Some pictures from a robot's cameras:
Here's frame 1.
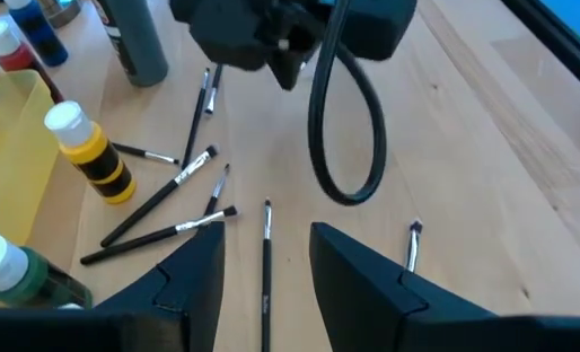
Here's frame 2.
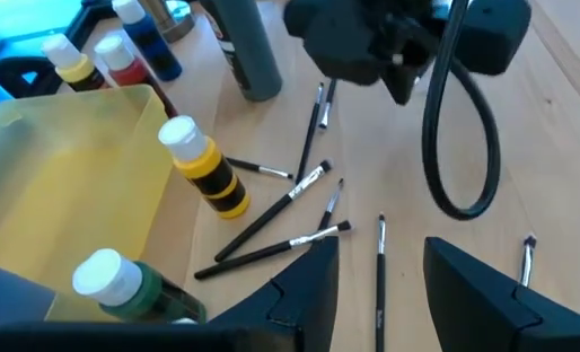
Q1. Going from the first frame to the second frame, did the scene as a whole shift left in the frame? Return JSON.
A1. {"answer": "no"}

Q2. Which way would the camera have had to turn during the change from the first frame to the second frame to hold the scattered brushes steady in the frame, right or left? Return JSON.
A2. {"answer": "right"}

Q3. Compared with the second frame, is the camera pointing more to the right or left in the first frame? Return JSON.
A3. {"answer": "right"}

